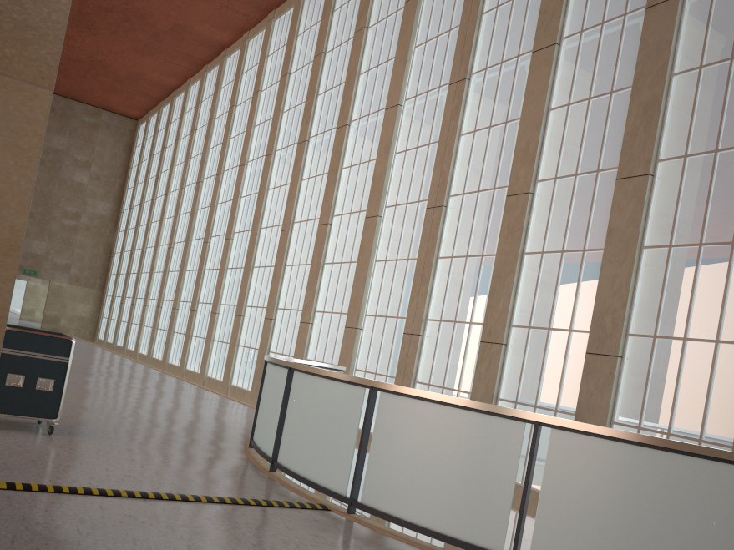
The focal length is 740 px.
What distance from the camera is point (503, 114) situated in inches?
740

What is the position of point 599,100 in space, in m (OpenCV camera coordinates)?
(4.92, -3.67, 16.00)

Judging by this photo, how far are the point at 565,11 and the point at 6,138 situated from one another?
15032 mm

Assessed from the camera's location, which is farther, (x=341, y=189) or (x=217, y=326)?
(x=217, y=326)

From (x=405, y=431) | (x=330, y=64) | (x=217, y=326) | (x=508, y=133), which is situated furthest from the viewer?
(x=217, y=326)

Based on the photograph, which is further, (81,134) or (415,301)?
(81,134)

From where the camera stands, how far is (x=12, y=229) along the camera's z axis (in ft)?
17.6

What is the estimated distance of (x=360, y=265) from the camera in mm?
23075

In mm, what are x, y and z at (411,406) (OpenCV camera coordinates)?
(540, 1598, 8920)

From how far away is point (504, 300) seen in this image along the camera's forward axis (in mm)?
16903

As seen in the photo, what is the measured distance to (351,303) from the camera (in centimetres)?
2303

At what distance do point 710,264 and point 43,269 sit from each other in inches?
2047

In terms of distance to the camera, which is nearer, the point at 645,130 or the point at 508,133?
the point at 645,130

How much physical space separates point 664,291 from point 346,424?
6964 mm

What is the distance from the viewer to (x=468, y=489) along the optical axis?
8.16 metres

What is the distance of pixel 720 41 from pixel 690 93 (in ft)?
3.21

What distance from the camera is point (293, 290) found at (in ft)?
89.7

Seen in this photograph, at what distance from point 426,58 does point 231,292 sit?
48.7ft

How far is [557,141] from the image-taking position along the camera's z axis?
1684cm

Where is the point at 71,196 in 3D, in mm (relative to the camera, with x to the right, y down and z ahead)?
(-22344, -5897, 56352)

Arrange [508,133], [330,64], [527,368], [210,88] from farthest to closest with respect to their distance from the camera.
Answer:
1. [210,88]
2. [330,64]
3. [508,133]
4. [527,368]

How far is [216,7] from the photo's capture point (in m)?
36.4

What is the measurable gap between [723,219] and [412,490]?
7.76 m
